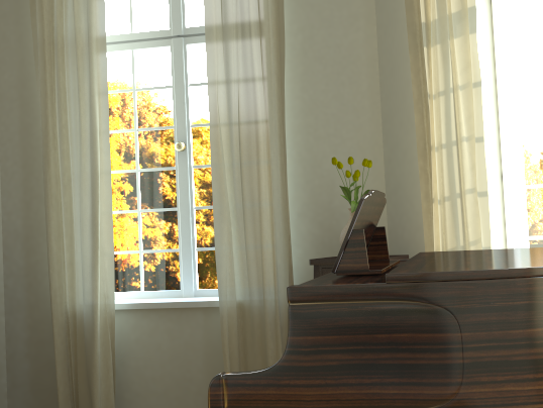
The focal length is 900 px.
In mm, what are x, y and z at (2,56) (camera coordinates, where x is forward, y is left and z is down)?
(6292, 1901, -1046)

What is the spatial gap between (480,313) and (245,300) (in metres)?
3.43

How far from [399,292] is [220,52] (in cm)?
363

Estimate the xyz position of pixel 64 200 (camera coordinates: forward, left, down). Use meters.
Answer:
(5.99, 1.39, -0.02)

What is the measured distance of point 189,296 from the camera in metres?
6.26

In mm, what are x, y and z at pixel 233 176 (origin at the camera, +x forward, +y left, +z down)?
(5750, 243, -179)

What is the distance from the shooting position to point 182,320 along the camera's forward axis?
19.6 ft

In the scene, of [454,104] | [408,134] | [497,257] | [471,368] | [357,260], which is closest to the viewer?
[471,368]

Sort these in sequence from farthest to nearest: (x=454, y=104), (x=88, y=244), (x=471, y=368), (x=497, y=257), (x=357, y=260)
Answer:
(x=88, y=244) → (x=454, y=104) → (x=497, y=257) → (x=357, y=260) → (x=471, y=368)

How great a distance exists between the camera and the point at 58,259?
597cm

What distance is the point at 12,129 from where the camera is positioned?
247 inches

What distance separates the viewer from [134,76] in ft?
21.0

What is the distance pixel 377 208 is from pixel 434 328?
100cm

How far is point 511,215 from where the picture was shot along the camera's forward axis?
519cm

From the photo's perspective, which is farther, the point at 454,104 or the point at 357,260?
the point at 454,104

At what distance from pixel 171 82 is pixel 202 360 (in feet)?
6.41

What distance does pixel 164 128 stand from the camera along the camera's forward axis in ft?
20.8

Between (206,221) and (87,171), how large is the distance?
909 millimetres

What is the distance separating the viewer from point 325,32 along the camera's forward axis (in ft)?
19.0

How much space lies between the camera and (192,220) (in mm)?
6275

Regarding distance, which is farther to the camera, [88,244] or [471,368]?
[88,244]

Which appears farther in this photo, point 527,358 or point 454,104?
point 454,104

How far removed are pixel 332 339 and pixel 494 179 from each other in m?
2.98
